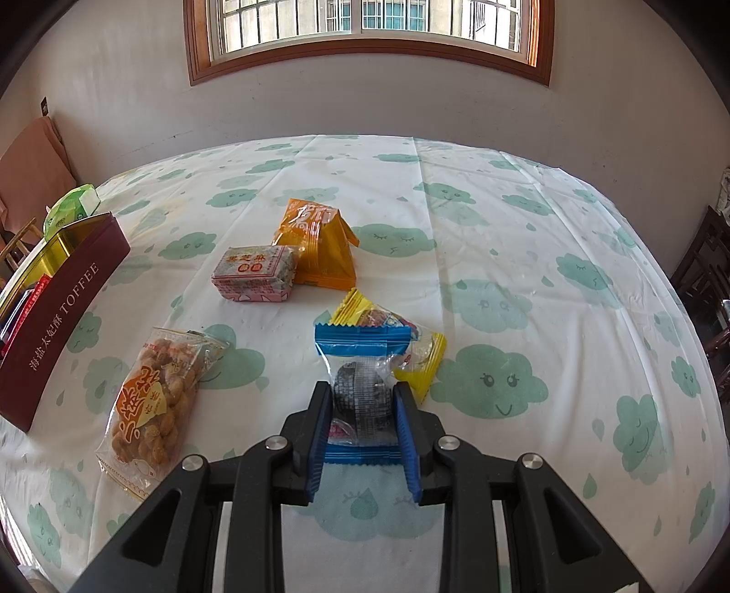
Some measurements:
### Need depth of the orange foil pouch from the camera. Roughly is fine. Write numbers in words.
Seven inches

